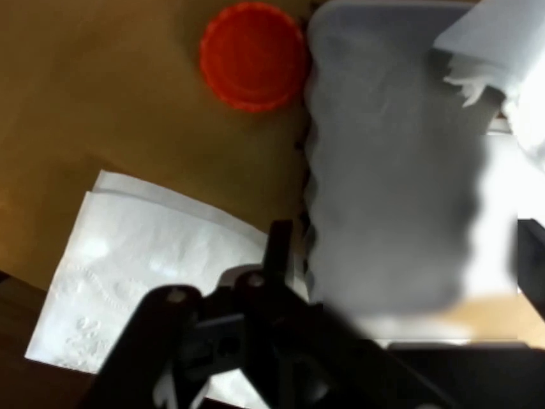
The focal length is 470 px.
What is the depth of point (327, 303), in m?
0.161
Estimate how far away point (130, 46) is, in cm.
13.6
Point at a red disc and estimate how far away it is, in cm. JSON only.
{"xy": [254, 57], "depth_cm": 13.8}
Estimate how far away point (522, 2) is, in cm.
11.5
